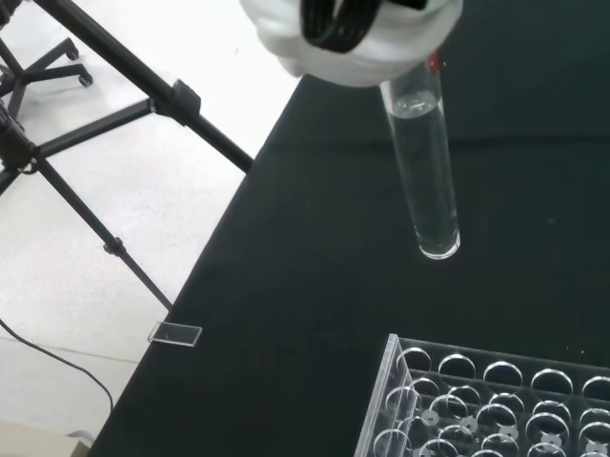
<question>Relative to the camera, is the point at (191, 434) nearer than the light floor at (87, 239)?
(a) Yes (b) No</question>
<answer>a</answer>
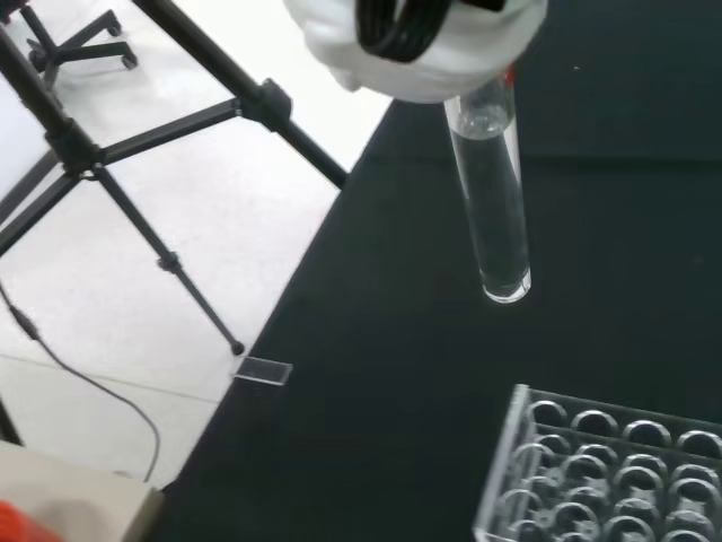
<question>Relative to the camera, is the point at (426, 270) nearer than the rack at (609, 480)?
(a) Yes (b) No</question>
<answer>b</answer>
